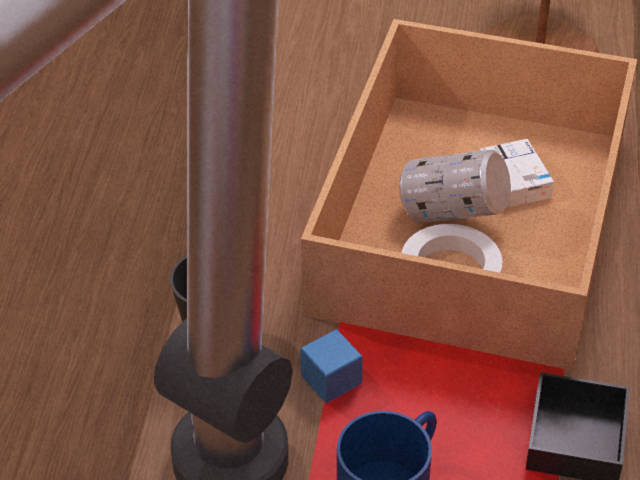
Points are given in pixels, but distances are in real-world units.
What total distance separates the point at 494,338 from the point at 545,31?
52.7 cm

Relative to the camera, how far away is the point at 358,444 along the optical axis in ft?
4.579

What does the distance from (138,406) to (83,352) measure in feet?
0.513

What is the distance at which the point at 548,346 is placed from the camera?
1.498 meters

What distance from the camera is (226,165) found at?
1141 millimetres

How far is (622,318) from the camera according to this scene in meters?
1.569

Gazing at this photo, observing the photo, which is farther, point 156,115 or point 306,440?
point 156,115

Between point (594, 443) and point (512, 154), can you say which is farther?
point (512, 154)

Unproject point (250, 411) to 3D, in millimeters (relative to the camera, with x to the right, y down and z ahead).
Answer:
(-64, 158, 1307)

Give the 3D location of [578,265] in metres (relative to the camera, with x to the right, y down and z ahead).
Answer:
(0.295, 0.029, 1.623)

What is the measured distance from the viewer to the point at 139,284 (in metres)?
2.531

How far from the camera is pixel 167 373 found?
1319mm

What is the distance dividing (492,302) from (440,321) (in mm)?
70

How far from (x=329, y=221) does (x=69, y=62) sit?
5.074 feet

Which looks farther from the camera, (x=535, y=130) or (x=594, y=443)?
(x=535, y=130)

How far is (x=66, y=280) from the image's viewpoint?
253.9 centimetres

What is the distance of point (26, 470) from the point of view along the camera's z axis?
224.7 centimetres
